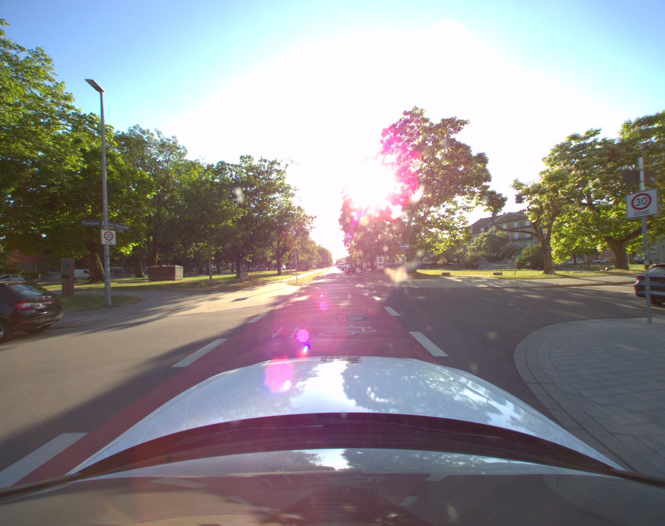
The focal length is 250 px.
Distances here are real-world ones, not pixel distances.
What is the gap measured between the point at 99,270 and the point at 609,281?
39152 millimetres

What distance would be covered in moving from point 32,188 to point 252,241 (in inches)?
632

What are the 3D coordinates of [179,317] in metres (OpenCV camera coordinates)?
(-5.24, 1.84, 8.27)

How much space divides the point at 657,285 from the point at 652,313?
132 centimetres

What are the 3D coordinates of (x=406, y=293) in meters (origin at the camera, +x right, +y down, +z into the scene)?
(3.31, 1.54, 11.92)

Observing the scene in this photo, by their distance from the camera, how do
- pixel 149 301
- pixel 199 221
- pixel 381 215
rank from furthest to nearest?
pixel 381 215 → pixel 199 221 → pixel 149 301

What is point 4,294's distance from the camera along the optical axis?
5.87m

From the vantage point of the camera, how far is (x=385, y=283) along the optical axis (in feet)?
62.3

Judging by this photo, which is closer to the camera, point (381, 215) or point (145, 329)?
point (145, 329)

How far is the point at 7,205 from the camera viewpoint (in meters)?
12.0

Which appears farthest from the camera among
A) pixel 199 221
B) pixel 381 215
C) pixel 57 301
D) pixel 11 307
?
pixel 381 215

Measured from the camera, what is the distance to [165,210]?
1267 inches

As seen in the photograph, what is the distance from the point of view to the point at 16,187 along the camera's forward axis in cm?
1231

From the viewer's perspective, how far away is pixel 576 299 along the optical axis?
30.7ft

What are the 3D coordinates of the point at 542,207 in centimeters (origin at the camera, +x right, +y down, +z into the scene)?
(1798, -463, 2175)

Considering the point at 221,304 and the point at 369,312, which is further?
the point at 221,304

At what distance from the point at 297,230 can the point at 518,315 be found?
29703 mm

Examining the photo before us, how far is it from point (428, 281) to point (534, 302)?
35.2ft

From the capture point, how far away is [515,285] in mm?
14887

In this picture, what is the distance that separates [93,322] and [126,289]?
885 cm

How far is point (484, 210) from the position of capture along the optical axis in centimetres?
2715

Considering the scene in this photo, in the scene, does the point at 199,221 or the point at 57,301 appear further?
the point at 199,221

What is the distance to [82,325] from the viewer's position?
25.3ft
